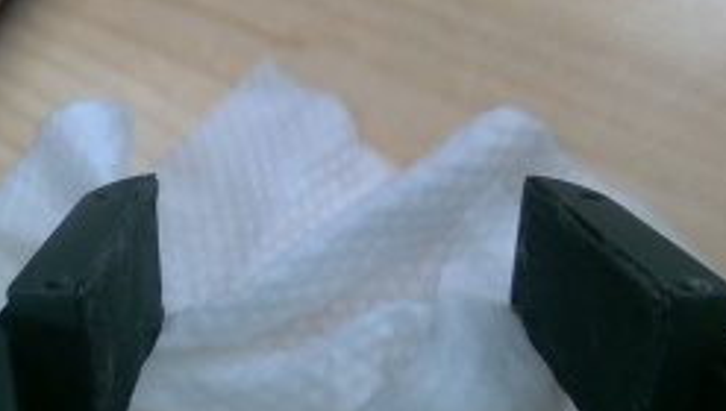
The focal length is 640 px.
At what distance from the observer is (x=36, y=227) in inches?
4.75

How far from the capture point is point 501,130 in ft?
0.42

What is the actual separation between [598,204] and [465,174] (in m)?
0.03

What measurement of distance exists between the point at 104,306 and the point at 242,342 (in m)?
0.05

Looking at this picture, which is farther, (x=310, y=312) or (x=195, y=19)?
(x=195, y=19)

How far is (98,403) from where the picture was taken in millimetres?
67

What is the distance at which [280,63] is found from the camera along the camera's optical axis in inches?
5.75

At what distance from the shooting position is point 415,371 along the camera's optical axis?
0.319 ft

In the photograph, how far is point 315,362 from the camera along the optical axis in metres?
0.12

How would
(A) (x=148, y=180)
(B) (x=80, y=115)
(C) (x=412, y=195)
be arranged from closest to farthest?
(A) (x=148, y=180) < (C) (x=412, y=195) < (B) (x=80, y=115)

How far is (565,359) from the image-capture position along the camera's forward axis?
8.8cm

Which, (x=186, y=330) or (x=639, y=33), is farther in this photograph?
(x=639, y=33)

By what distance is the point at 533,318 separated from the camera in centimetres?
9.7

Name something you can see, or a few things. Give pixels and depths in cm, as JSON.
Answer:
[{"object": "crumpled white wipe", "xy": [357, 271], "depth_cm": 12.5}]

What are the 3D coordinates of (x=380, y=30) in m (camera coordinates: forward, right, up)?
(0.149, 0.004, 0.041)

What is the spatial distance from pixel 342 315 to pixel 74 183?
59mm

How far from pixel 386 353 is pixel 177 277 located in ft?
0.16

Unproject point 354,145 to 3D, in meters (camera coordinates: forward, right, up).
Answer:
(0.137, -0.002, 0.013)
